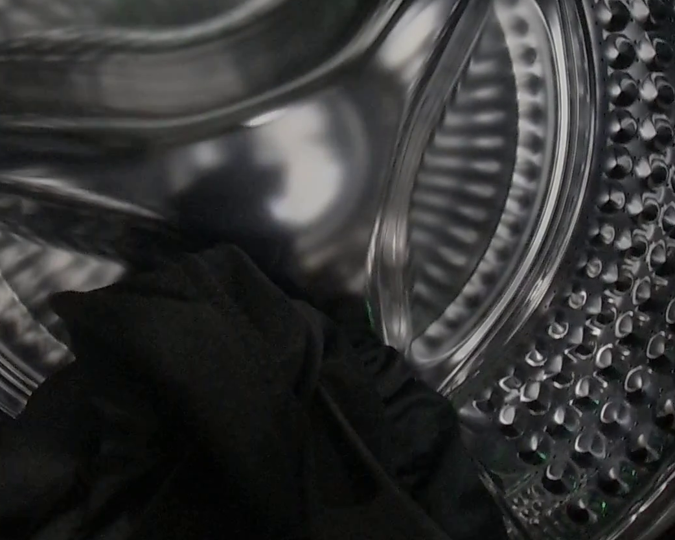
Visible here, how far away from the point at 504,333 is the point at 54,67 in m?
0.364

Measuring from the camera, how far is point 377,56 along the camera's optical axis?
0.414 feet

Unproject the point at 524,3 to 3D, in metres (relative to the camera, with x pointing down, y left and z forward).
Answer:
(-0.173, -0.140, 0.177)

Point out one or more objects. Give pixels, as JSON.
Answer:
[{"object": "garment", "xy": [219, 432]}]

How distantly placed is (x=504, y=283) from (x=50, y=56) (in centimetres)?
35.9

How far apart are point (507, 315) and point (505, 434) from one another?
0.100 m

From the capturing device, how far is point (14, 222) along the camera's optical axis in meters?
0.117

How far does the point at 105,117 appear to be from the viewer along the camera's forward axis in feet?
0.340

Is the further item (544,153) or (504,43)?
(544,153)

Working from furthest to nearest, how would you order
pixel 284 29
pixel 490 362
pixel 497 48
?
pixel 490 362, pixel 497 48, pixel 284 29

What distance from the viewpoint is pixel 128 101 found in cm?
10.4

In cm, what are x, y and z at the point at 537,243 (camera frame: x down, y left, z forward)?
(-1.7, -17.8, 28.5)

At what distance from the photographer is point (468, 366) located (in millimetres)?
304

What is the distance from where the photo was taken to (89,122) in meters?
0.102

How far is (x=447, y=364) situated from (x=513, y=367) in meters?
0.057

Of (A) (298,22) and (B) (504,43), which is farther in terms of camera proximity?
(B) (504,43)

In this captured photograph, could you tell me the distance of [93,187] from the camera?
0.114m

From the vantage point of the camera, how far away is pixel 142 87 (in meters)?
0.105
